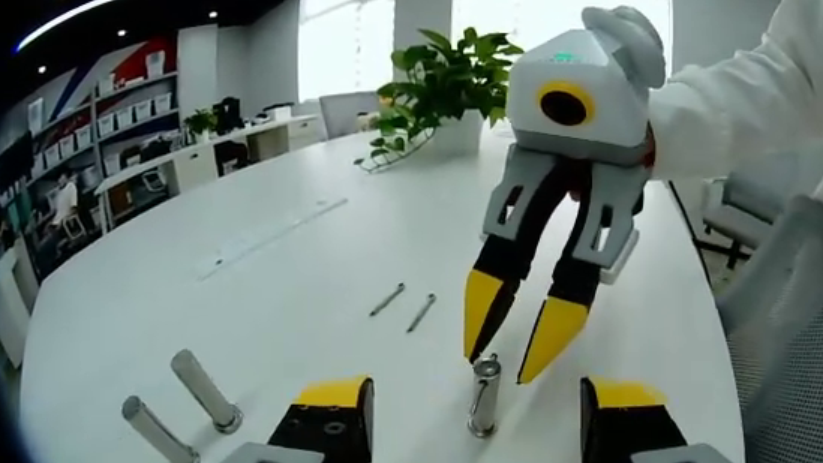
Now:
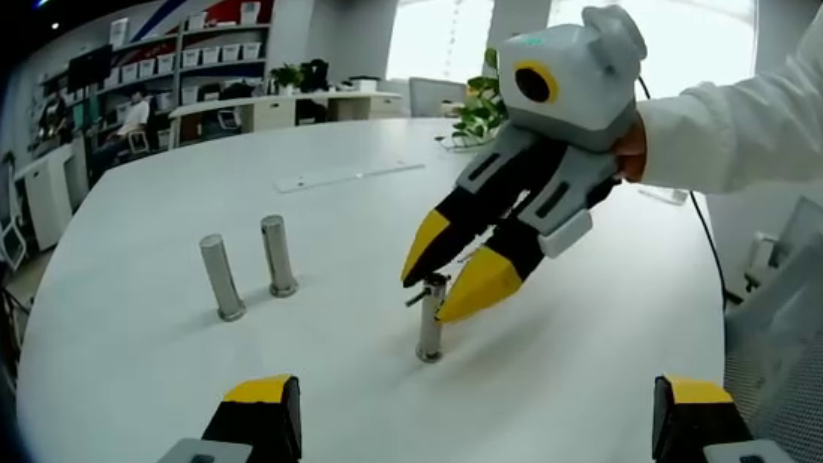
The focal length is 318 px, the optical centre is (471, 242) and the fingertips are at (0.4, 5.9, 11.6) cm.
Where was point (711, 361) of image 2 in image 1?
[718, 361]
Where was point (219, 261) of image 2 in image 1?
[147, 424]
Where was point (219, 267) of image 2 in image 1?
[150, 428]
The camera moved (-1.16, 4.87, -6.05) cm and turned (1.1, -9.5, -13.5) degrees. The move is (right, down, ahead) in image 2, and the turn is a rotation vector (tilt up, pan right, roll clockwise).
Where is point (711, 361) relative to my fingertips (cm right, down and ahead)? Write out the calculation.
Same point in image 1: (718, 361)
Lens distortion: too large to triangulate
Depth ≈ 22.5 cm
Right of the camera ≈ 23.1 cm
Down from the camera ≈ 11.5 cm
From the fingertips = (right, down, depth) − fingertips = (23.1, 11.5, 22.5) − (0.4, 5.9, 11.6) = (22.7, 5.6, 10.9) cm
Is that point where the fingertips would close? no
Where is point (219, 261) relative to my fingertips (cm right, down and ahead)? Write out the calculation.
Same point in image 1: (147, 424)
Lens distortion: too large to triangulate
Depth ≈ 17.2 cm
Right of the camera ≈ -17.8 cm
Down from the camera ≈ 1.4 cm
From the fingertips = (right, down, depth) − fingertips = (-17.8, 1.4, 17.2) − (0.4, 5.9, 11.6) = (-18.2, -4.5, 5.6) cm
Is that point where the fingertips would close? no
